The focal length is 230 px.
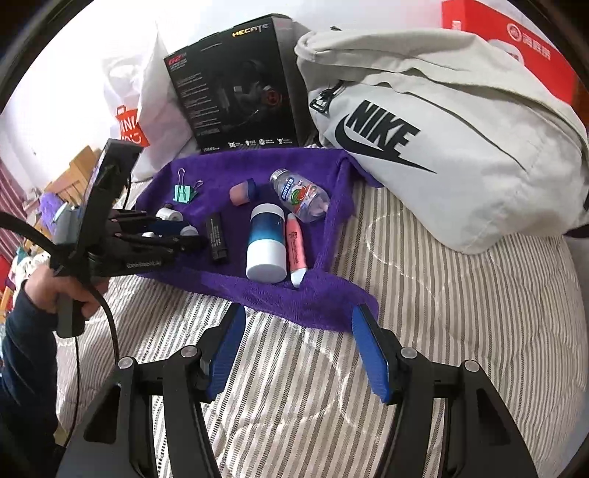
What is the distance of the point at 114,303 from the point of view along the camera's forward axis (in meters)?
0.234

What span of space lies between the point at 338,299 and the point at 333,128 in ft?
0.718

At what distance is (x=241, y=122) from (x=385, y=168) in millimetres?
260

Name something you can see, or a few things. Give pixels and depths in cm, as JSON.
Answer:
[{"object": "teal bottle", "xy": [266, 242], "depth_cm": 19.5}]

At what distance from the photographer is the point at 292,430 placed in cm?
13.3

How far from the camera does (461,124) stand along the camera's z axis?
4.91 inches

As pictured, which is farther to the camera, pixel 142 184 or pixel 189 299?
pixel 142 184

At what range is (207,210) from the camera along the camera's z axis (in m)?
0.294

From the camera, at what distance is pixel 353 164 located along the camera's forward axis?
25.7 cm

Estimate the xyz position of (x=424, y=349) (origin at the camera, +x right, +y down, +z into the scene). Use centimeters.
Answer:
(10.2, 8.1, 15.2)

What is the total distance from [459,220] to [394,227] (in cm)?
7.7

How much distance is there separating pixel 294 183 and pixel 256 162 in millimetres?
111

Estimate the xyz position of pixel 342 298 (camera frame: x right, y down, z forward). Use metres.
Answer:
(0.033, 0.036, 0.164)

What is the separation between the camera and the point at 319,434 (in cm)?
12.8

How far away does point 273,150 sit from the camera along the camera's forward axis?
0.974ft

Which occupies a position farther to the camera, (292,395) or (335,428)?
(292,395)

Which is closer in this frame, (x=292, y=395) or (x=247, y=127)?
(x=292, y=395)

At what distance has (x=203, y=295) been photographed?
21.9 centimetres
